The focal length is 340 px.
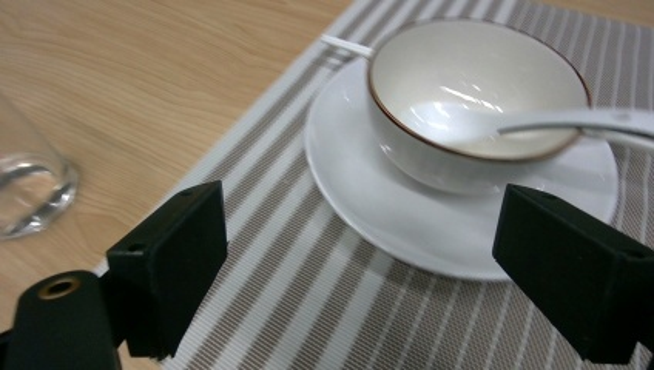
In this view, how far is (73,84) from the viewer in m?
0.290

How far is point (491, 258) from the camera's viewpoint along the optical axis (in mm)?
187

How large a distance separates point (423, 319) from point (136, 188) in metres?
0.201

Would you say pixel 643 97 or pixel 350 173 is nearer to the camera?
pixel 350 173

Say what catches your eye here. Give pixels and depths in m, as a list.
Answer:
- spoon [585, 122]: 0.162 m
- saucer [363, 201]: 0.212 m
- white bowl [432, 99]: 0.220 m

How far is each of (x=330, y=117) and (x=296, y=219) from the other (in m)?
0.080

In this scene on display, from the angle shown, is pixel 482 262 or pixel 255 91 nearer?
pixel 482 262

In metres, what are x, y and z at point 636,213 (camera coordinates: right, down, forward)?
(0.199, 0.019, 0.214)

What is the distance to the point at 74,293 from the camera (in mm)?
58

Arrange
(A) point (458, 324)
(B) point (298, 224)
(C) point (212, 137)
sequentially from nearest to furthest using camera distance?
(A) point (458, 324) → (B) point (298, 224) → (C) point (212, 137)

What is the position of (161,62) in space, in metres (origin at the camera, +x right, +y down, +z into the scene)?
(-0.151, -0.112, 0.305)

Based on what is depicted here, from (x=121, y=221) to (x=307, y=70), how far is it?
0.188 m

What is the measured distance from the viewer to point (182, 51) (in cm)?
31.4

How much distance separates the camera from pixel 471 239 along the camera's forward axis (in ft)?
0.655

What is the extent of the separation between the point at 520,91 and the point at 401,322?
0.509 feet

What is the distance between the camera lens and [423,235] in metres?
0.200

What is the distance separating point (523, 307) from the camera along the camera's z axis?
7.18 inches

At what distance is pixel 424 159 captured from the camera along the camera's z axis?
0.551 feet
